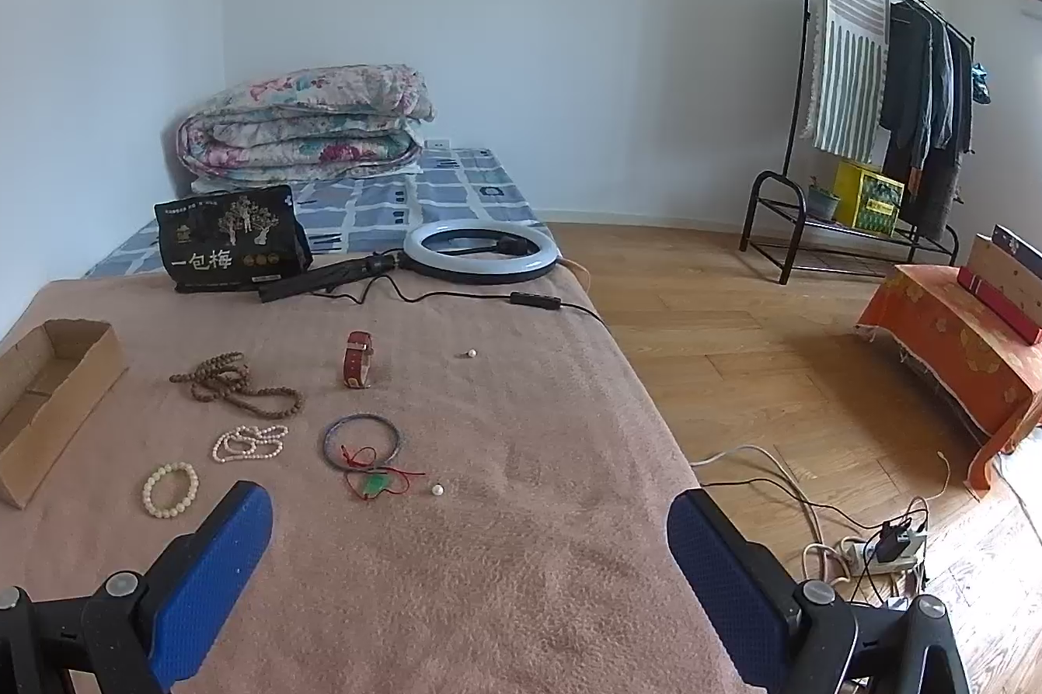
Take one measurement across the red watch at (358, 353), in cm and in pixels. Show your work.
Physical size ≈ 5.6 cm
Edge pixels: (354, 387), (361, 331)
Size in pixels = √((361 − 354)² + (387 − 331)²) = 56 px
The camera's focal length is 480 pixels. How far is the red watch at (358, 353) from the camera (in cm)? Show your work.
Depth = focal length × physical size ÷ size in pixels = 480 × 5.6 ÷ 56 = 48.0 cm
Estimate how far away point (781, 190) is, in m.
1.638
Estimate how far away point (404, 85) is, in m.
1.144
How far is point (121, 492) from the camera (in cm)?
34.5
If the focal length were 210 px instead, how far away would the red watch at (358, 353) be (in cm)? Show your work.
Depth = focal length × physical size ÷ size in pixels = 210 × 5.6 ÷ 56 = 21.0 cm
